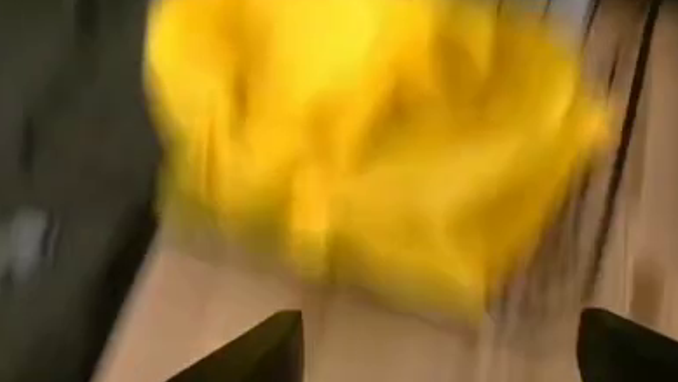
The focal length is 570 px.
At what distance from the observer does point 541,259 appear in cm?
36.2

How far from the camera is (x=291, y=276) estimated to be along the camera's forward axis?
383mm

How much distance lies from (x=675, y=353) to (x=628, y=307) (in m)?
0.29

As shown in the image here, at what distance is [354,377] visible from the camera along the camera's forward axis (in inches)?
13.59

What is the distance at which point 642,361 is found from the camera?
7.7 centimetres

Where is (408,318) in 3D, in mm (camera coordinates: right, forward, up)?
(45, 358, -82)

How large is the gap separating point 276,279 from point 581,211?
0.695 ft

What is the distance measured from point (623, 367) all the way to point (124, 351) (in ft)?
1.16

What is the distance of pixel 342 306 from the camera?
368 mm

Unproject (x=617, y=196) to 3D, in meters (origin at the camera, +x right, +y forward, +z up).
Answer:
(0.192, 0.374, -0.003)

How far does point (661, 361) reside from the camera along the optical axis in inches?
2.93

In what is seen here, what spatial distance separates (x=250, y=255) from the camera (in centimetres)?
39.6

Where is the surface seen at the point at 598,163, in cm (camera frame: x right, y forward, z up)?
(18.4, 38.9, 2.0)

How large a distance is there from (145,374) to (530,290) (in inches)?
9.98

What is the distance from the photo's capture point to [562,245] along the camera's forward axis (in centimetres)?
36.4

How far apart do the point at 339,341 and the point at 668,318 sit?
0.21m

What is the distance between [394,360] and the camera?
34.7cm
